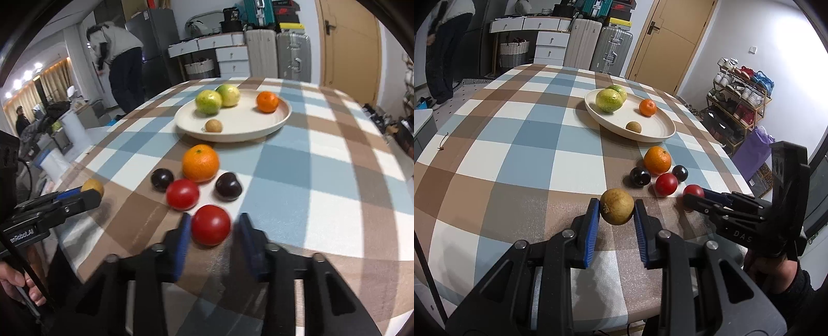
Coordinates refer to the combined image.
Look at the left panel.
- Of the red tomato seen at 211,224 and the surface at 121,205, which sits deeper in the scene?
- the surface at 121,205
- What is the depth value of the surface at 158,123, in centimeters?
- roughly 31.3 cm
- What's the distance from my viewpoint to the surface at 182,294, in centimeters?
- roughly 9.7 cm
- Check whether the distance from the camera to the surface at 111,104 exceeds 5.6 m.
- no
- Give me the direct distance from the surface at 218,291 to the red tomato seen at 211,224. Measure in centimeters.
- roughly 5.2 cm
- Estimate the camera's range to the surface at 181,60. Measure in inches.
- roughly 63.9 in
